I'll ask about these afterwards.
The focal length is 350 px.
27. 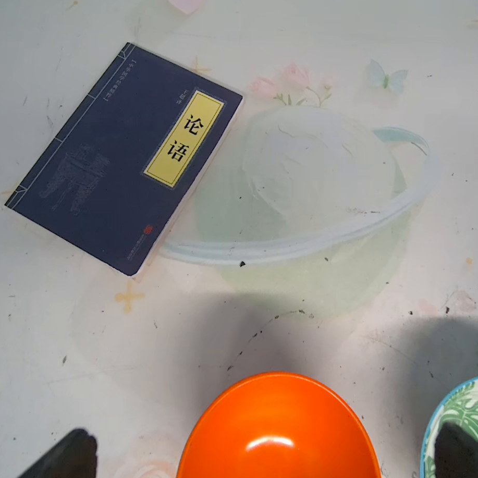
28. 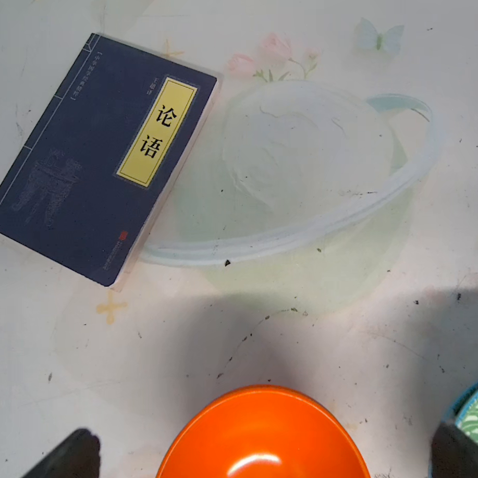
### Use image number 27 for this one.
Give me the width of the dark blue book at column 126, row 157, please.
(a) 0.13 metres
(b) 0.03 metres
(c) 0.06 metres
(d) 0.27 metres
a

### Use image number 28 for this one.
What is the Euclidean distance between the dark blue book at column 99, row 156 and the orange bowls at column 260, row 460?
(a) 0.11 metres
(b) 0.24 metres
b

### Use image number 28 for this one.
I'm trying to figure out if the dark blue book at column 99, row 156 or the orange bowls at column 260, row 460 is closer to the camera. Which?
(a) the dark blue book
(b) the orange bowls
b

